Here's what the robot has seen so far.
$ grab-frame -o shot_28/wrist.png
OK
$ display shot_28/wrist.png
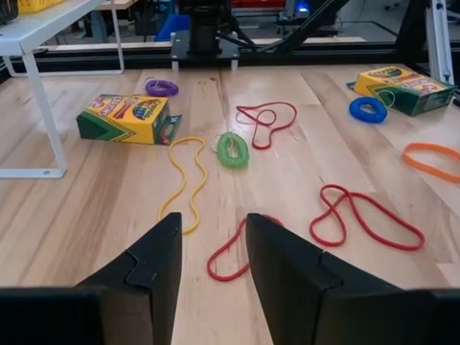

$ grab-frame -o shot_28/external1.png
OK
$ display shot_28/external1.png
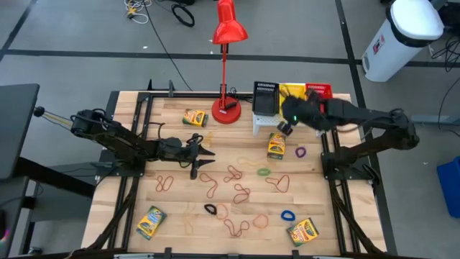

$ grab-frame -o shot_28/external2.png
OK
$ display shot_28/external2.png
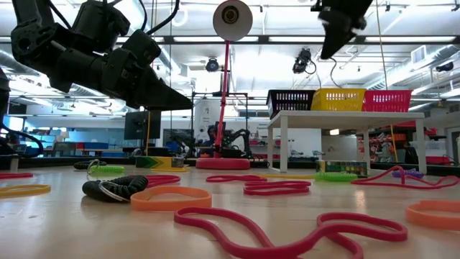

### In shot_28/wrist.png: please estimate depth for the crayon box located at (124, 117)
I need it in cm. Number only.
36.4

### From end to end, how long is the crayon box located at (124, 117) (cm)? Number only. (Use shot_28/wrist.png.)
11.8

